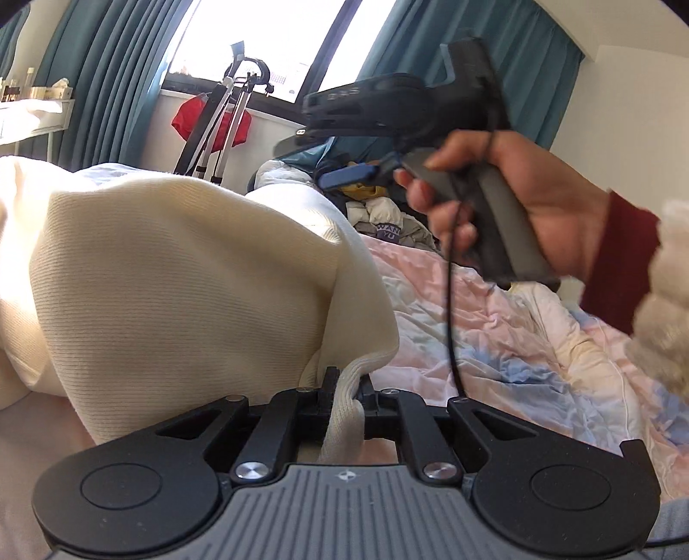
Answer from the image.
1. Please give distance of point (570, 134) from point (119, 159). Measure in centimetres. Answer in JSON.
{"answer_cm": 273}
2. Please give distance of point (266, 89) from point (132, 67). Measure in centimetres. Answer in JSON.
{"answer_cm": 82}
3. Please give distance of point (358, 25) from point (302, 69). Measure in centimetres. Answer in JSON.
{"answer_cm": 43}
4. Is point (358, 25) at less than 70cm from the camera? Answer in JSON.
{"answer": false}
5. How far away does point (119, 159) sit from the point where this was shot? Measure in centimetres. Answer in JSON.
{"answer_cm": 121}
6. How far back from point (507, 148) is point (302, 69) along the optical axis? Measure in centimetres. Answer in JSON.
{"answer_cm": 127}
